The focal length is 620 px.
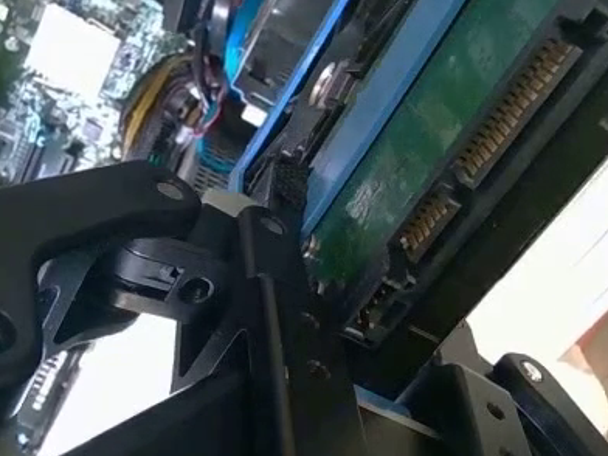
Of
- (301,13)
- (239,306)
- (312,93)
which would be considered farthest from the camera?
(301,13)

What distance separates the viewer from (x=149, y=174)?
10.6 centimetres

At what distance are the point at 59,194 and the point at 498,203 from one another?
0.07 m

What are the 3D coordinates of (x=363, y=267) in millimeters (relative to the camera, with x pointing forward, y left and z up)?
(107, -10, -7)

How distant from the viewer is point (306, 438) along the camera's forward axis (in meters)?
0.07

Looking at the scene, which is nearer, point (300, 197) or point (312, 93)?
point (300, 197)

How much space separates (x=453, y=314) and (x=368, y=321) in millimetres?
14

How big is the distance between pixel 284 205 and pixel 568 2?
6.8 centimetres

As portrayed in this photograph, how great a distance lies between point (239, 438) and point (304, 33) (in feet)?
0.66

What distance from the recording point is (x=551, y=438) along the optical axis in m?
0.10

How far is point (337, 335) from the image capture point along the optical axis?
9.0 centimetres

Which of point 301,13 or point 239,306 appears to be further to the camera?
point 301,13

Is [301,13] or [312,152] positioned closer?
[312,152]

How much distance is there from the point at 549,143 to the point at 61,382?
38.1 cm

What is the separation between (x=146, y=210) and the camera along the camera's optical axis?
0.318 feet

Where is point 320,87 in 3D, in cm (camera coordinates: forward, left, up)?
(16.1, -0.4, 3.6)

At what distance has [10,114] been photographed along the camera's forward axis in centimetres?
38.8

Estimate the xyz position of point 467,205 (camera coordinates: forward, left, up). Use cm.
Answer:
(9.5, -2.5, 0.3)

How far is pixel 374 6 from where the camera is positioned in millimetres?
153

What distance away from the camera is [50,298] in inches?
3.60

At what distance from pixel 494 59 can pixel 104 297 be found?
73 mm

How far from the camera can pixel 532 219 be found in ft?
0.31

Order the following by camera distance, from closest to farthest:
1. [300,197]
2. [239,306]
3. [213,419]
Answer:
[213,419]
[239,306]
[300,197]
